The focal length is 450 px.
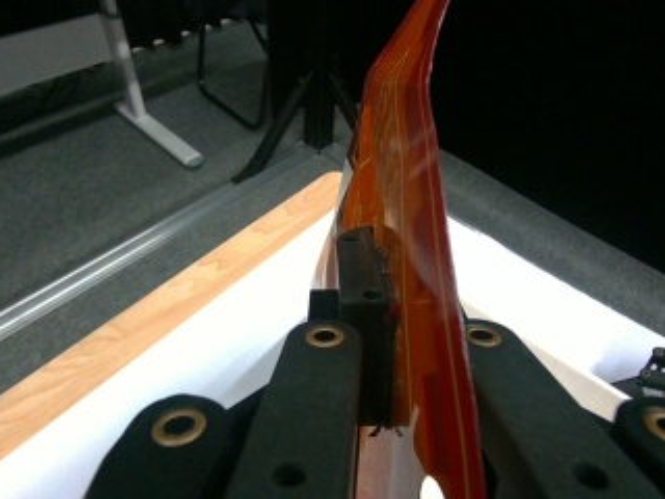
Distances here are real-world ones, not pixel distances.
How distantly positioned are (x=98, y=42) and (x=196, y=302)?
54.82 inches

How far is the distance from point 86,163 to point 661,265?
1.842 metres

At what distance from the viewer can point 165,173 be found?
1.534m

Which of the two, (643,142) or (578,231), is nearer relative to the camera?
(643,142)

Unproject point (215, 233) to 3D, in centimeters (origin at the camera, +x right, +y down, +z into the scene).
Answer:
(-35.6, -4.7, 136.6)

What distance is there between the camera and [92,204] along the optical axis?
140.8 cm

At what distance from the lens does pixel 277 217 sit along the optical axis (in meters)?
0.571

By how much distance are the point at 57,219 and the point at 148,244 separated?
0.316m

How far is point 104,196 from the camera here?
4.725 ft

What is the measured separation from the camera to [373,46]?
155.0 cm

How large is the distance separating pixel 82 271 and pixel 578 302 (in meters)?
1.198

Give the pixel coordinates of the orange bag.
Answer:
(410,208)

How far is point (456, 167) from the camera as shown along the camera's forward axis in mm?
1602

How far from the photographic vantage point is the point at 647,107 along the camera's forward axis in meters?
1.091

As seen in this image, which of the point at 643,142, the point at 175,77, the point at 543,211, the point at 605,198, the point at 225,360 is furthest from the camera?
the point at 175,77

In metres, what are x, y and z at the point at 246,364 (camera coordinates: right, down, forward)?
(-0.079, 0.106, 0.414)

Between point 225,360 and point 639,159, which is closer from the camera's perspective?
point 225,360

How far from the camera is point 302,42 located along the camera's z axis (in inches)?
58.50
